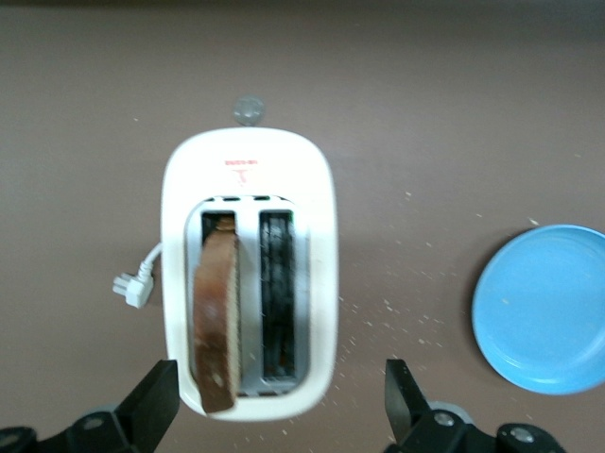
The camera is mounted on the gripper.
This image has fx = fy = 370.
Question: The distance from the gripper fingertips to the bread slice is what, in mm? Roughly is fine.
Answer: 64 mm

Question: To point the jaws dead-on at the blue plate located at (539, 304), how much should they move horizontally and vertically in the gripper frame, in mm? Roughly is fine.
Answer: Right 288 mm, then down 49 mm

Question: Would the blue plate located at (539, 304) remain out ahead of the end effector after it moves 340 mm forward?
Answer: No

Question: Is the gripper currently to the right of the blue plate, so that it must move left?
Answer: No

